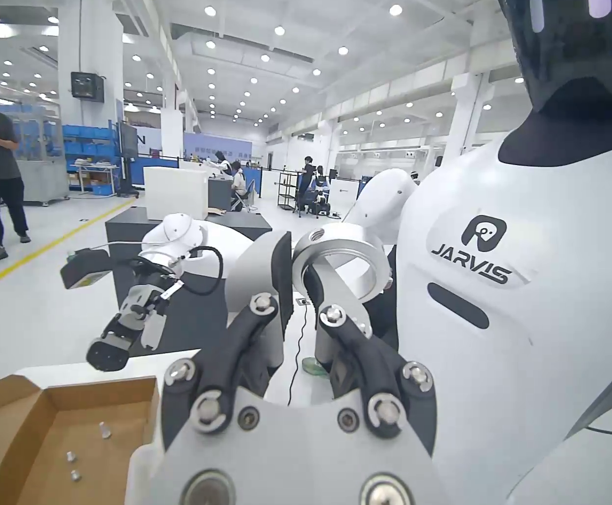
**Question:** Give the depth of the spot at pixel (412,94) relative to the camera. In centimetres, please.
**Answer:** 615.5 cm

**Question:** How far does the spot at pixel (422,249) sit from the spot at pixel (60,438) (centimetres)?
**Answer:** 70.5 cm

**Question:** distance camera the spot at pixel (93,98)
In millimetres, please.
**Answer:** 4256 mm

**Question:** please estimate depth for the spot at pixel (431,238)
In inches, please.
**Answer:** 10.2 in

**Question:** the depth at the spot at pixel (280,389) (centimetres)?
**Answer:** 60.4 cm

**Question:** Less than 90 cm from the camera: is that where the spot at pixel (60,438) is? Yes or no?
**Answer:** yes

